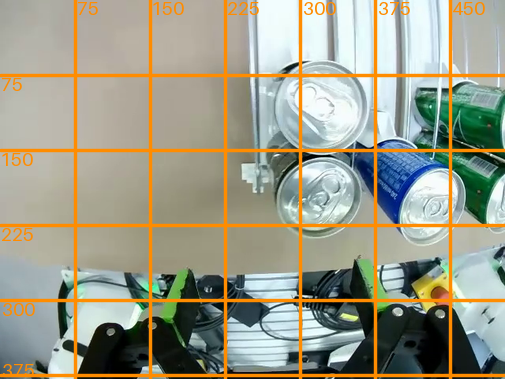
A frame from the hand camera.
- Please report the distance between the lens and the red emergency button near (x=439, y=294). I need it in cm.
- 43.6 centimeters.
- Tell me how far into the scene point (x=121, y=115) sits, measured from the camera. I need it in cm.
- 26.9 centimeters.
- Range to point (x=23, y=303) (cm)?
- 172.3 centimeters.
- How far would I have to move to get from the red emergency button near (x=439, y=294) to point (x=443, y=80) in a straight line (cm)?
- 41.2 centimeters.
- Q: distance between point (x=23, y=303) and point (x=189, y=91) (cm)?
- 258.6 centimeters.
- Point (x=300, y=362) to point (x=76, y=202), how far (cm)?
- 58.5 centimeters.
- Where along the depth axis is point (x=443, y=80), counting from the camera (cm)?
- 20.9 centimeters.
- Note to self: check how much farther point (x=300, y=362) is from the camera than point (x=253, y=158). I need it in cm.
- 30.6 centimeters.
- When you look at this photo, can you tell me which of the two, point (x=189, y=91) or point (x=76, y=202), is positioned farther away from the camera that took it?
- Point (x=76, y=202).
